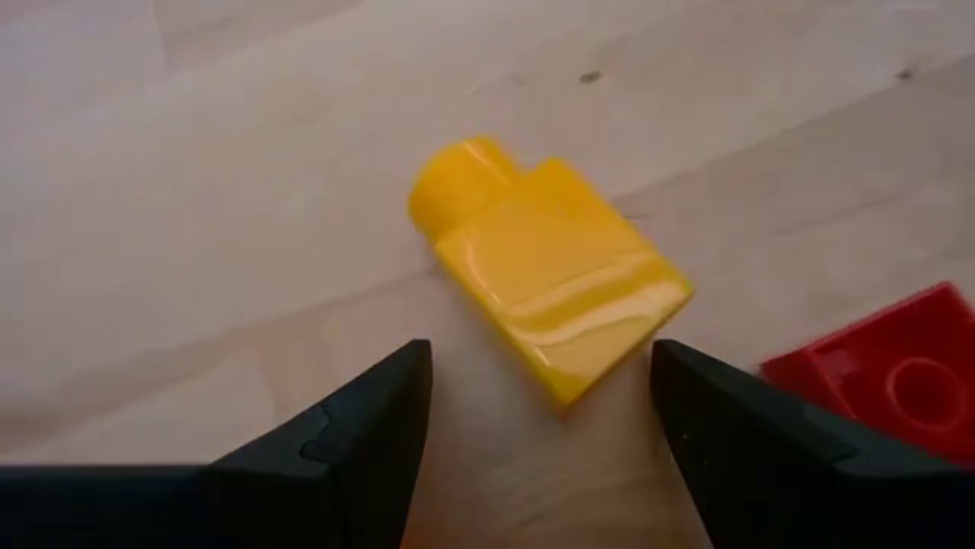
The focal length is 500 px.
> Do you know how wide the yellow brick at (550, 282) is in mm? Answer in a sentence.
For the yellow brick at (550, 282), the width is 30 mm.
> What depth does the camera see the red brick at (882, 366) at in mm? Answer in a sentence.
Looking through the camera, the red brick at (882, 366) is about 93 mm away.
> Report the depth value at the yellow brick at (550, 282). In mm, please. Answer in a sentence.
The distance from the camera to the yellow brick at (550, 282) comes out to 86 mm.
